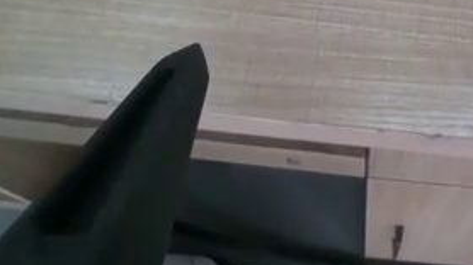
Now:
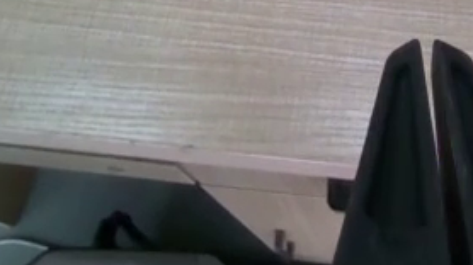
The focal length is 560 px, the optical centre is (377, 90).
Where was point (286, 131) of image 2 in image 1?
out of view
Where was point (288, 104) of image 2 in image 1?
out of view
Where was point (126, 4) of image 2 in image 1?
out of view
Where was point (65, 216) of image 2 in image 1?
hidden
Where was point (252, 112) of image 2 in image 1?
out of view
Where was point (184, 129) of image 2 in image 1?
[429, 120]
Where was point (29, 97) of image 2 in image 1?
[273, 88]
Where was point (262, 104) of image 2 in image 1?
out of view
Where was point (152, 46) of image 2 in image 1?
[383, 39]
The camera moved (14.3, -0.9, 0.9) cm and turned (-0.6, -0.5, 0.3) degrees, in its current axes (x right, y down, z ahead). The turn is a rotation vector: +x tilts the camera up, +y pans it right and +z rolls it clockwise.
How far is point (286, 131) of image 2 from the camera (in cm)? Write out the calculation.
Same point in image 1: out of view, so can't triangulate
Estimated depth ≈ 31.9 cm
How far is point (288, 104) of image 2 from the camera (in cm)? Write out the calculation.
Same point in image 1: out of view, so can't triangulate
Estimated depth ≈ 32.6 cm
